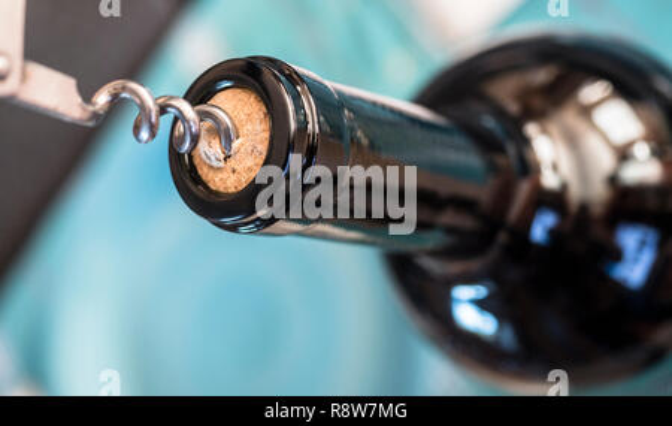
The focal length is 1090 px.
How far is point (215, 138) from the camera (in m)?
0.19
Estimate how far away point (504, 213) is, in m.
0.28
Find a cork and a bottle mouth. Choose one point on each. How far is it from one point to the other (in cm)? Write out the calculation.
Cork: pixel (242, 145), depth ≈ 18.9 cm
Bottle mouth: pixel (254, 145), depth ≈ 18.8 cm
Offset in the image plane ≈ 0.2 cm
Depth offset = 18.9 − 18.8 = 0.1 cm
Distance = √(offset in the image plane² + depth offset²) = √(0.2² + 0.1²) = 0.2 cm
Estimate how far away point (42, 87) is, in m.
0.18
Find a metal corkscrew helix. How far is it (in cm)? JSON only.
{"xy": [162, 108], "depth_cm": 19.0}
